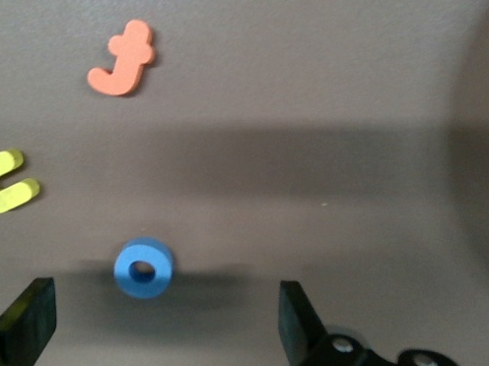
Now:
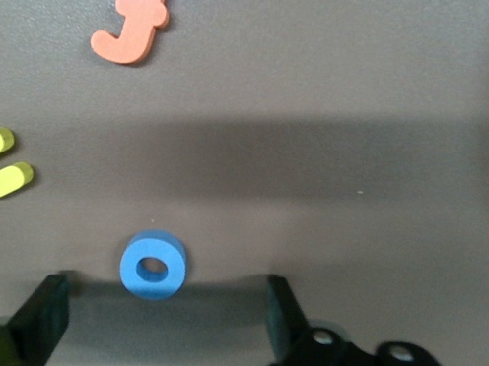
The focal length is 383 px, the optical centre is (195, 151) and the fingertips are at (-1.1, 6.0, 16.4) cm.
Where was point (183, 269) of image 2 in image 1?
[169, 271]
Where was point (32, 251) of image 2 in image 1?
[38, 255]
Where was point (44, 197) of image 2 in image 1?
[49, 208]
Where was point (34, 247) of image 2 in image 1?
[40, 252]
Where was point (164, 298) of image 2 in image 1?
[153, 296]
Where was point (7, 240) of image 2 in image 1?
[17, 246]
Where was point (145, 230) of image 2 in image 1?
[136, 238]
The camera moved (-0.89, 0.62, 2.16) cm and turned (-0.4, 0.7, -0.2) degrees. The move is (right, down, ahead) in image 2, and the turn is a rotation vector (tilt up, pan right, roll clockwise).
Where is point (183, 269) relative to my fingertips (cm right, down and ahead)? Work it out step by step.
In image 1: (169, 271)
Lens distortion: small
Without the rotation = (169, 271) rotated by (0.4, -0.7, 0.2) degrees = (164, 268)
Disparity in x = 164 - 183 = -19 px
Pixels from centre = 164 - 195 = -31 px
Depth = (focal length * move right - pixels from centre * move ahead) / disparity = (383 * (-0.89) - (-31) * 2.16) / (-19) = (-340.87 - (-66.96)) / (-19) = -273.91 / (-19) = 14.4 cm
Right of the camera = (x - centre x) * depth / focal length = (183 - 195) * 14.4 / 383 = -0.5 cm
Down from the camera = (y - centre y) * depth / focal length = (269 - 151) * 14.4 / 383 = 4.4 cm
From the fingertips = (right, down, depth) - fingertips = (-0.5, 4.4, 14.4) - (-1.1, 6.0, 16.4) = (0.6, -1.6, -2.0) cm
Would closing now pinch that exact spot? maybe
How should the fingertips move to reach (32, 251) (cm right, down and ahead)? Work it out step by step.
In image 1: (38, 255)
Lens distortion: small
Without the rotation = (38, 255) rotated by (0.4, -0.7, 0.2) degrees = (32, 252)
Disparity in y = 252 - 251 = 1 px, too small to triangulate
Estimated depth ≈ 14.9 cm
Right of the camera = (x - centre x) * depth / focal length = (32 - 195) * 14.9 / 383 = -6.3 cm
Down from the camera = (y - centre y) * depth / focal length = (251 - 151) * 14.9 / 383 = 3.9 cm
From the fingertips = (right, down, depth) - fingertips = (-6.3, 3.9, 14.9) - (-1.1, 6.0, 16.4) = (-5.2, -2.1, -1.5) cm
Would closing now pinch that exact spot? no
